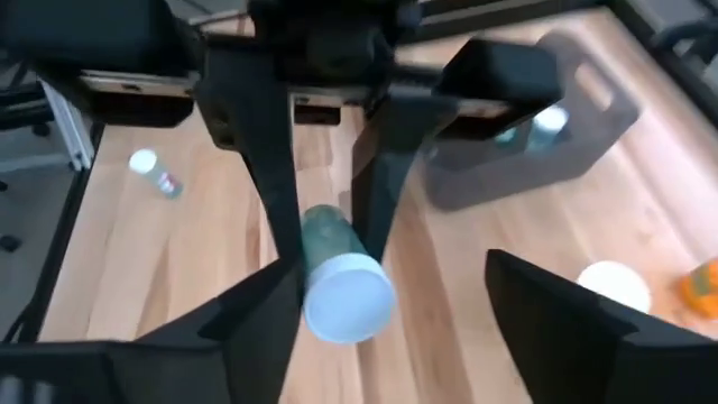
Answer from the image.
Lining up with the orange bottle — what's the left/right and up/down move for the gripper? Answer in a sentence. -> Aiming the tool tip at the orange bottle without moving forward requires 246 millimeters right and 101 millimeters down.
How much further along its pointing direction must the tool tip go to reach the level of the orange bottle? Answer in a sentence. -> To be level with the orange bottle, the gripper must still advance 144 millimeters.
